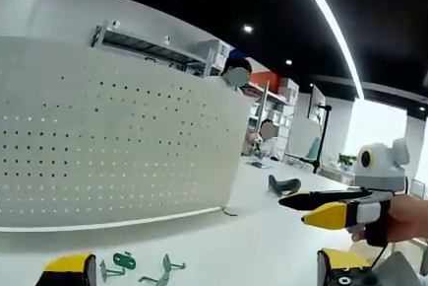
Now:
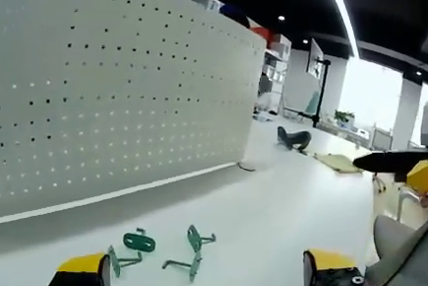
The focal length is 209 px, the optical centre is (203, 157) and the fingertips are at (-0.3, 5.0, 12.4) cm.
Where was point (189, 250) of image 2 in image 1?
[162, 272]
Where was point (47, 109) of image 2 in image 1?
[60, 142]
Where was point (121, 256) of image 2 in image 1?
[109, 268]
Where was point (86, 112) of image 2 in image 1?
[91, 148]
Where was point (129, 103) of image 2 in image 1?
[128, 144]
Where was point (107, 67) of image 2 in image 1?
[110, 114]
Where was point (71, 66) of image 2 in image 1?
[80, 109]
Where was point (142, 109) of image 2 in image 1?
[138, 151]
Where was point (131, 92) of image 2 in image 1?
[130, 135]
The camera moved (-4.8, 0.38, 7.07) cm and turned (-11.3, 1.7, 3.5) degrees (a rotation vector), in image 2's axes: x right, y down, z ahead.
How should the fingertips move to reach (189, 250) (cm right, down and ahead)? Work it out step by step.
Match in image 1: (162, 272)
Lens distortion: too large to triangulate
Estimated depth ≈ 27.4 cm
Right of the camera ≈ -2.0 cm
Down from the camera ≈ 13.0 cm
From the fingertips = (right, down, depth) - fingertips = (-2.0, 13.0, 27.4) - (-0.3, 5.0, 12.4) = (-1.7, 8.0, 15.0) cm
If I closed now, would that point be between the fingertips? no
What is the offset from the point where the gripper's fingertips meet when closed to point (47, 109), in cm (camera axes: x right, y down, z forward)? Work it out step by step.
Match in image 1: (60, 142)
Lens distortion: too large to triangulate
Estimated depth ≈ 22.3 cm
Right of the camera ≈ -21.4 cm
Down from the camera ≈ -6.5 cm
From the fingertips = (right, down, depth) - fingertips = (-21.4, -6.5, 22.3) - (-0.3, 5.0, 12.4) = (-21.1, -11.5, 9.9) cm
If I closed now, would that point be between the fingertips? no
